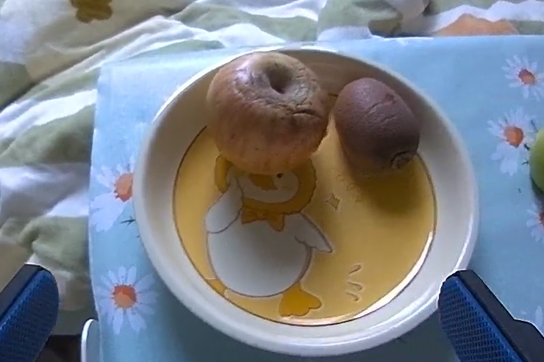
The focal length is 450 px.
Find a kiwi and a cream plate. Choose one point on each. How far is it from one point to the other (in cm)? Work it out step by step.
Kiwi: at (378, 127), depth ~ 26.1 cm
Cream plate: at (312, 260), depth ~ 24.9 cm
Gap across the image ~ 8.6 cm
Depth gap = 26.1 - 24.9 = 1.2 cm
Total distance = sqrt(gap across the image**2 + depth gap**2) = sqrt(8.6**2 + 1.2**2) = 8.7 cm
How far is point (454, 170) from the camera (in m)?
0.259
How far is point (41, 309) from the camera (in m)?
0.095
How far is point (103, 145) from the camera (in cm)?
29.8
